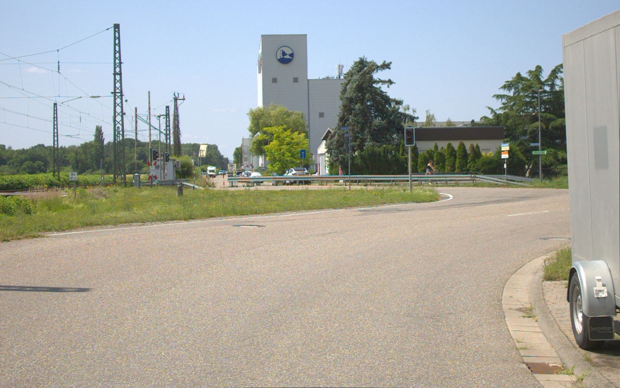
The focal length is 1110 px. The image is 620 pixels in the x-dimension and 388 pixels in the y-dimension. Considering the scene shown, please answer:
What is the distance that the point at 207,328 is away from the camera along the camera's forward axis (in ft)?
33.3

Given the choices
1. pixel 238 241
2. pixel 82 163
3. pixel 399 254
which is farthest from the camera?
pixel 82 163

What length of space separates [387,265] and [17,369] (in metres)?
8.60

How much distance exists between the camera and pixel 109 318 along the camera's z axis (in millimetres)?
10690

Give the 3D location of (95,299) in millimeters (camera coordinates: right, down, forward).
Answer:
(-2321, 1184, 12074)

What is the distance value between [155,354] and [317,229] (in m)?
14.9

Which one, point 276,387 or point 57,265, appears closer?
point 276,387

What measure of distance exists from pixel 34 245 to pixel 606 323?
494 inches

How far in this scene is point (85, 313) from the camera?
431 inches

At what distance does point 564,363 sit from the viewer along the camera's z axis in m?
8.71

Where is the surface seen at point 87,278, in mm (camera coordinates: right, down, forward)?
(-2809, 1119, 14059)

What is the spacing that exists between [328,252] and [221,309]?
273 inches

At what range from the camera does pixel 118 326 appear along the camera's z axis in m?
10.2

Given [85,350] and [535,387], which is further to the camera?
[85,350]

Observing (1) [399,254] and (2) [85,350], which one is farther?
(1) [399,254]

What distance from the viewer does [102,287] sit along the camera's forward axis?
13167 millimetres

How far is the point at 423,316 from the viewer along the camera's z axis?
11.2 metres

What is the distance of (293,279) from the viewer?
14.3 meters

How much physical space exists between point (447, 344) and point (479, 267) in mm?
6872

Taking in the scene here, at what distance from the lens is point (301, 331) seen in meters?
9.99

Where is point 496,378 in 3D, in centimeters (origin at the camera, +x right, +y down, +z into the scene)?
(136, 135, 798)

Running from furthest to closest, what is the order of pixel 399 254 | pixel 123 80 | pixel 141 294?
1. pixel 123 80
2. pixel 399 254
3. pixel 141 294

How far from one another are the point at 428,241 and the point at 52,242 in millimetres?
6921
